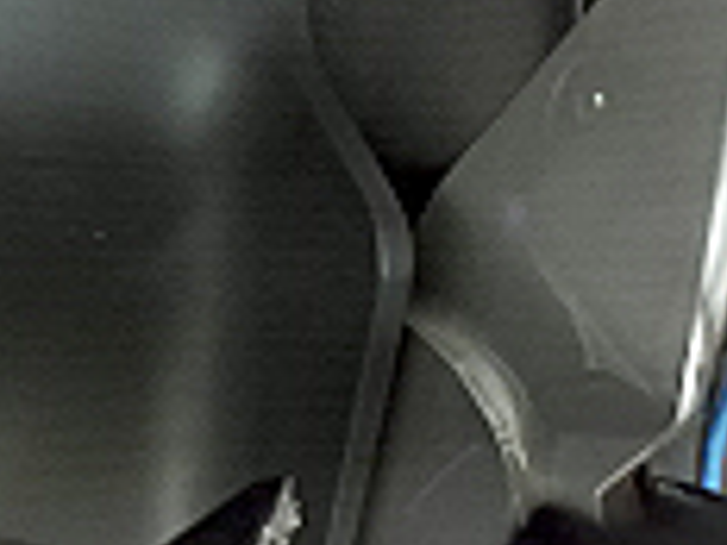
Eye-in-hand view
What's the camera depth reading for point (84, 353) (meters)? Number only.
0.130

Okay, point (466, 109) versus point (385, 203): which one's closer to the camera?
point (385, 203)

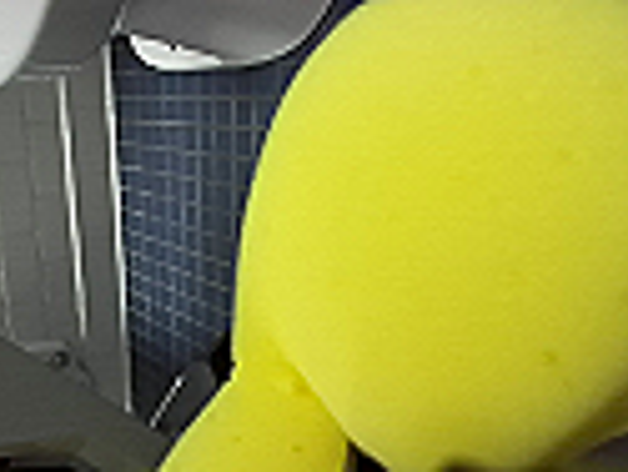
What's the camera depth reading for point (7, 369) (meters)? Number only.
0.221

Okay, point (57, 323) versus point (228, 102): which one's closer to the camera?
point (228, 102)

